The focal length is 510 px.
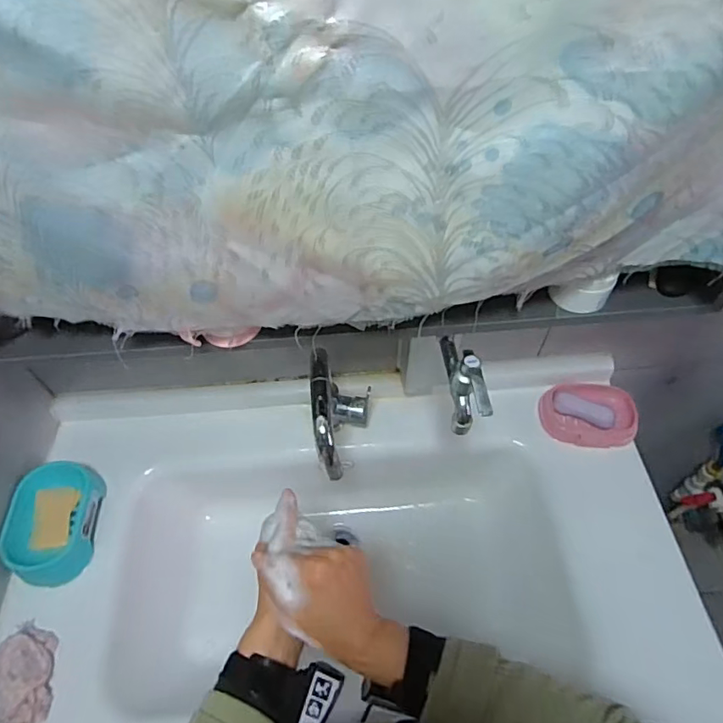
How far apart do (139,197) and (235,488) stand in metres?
0.583

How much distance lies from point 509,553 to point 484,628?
114mm

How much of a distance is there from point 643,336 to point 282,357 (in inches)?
21.85

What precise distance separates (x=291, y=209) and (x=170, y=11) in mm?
147

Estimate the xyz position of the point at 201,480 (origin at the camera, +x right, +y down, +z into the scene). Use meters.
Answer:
(-0.263, 0.191, 0.820)

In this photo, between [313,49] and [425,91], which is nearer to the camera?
[313,49]

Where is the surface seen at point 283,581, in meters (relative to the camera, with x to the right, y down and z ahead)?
(-0.071, 0.194, 0.456)

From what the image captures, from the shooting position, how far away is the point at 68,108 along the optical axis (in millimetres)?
309

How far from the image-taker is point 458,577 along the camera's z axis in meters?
0.808

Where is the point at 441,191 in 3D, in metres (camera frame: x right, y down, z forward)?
(0.058, -0.127, 0.384)

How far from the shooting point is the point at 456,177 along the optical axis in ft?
1.230

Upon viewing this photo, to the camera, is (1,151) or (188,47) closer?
(188,47)

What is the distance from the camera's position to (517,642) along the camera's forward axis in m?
0.748

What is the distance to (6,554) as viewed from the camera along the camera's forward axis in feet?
2.167

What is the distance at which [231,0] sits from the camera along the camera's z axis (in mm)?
273

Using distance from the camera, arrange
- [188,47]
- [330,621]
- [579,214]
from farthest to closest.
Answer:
[330,621], [579,214], [188,47]

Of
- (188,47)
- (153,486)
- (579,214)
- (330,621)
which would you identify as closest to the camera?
(188,47)

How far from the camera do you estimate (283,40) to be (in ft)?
0.958

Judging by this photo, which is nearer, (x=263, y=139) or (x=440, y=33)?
(x=440, y=33)

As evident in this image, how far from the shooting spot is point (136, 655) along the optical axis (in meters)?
0.712

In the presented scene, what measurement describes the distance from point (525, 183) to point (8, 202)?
38.4 centimetres

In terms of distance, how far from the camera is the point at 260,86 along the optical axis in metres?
0.311

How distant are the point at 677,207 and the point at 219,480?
71.0cm
